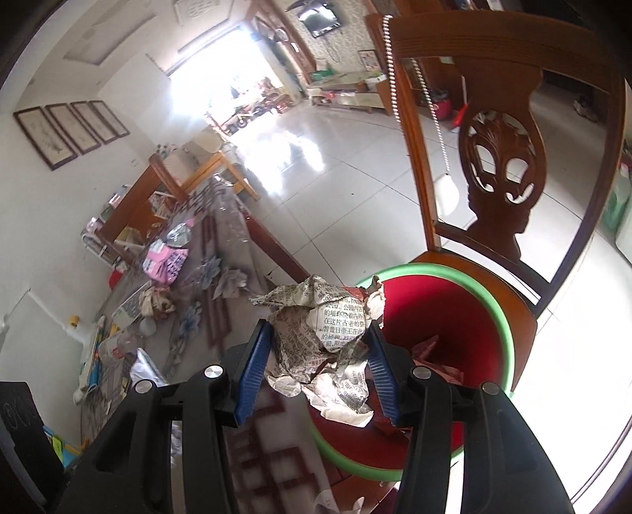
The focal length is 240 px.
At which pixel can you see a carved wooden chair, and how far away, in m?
(497,166), 0.282 m

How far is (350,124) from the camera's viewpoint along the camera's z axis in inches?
88.10

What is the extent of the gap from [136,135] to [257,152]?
5.977 feet

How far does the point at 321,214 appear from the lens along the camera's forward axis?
156.7 centimetres

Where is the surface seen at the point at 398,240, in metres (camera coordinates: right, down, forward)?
(0.407, -0.128, 1.157)

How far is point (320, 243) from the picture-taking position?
55.58 inches

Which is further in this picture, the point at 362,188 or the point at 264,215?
the point at 264,215

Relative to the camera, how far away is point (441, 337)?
13.30 inches

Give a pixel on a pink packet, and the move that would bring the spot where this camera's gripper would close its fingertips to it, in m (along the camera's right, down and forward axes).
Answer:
(165, 263), offset (-0.270, -0.042, 0.245)

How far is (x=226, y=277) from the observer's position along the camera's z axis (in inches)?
12.85

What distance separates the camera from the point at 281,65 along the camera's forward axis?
3.46m

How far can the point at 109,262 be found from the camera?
1.01 metres

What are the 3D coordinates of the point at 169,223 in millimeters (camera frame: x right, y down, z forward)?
(-477, -139, 679)

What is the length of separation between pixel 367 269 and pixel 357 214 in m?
0.41

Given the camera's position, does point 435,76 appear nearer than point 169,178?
No

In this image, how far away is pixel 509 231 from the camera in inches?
13.17

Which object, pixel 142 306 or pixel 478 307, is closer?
pixel 478 307

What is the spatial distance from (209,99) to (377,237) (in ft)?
15.09

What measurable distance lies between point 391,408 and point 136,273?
82.2 cm
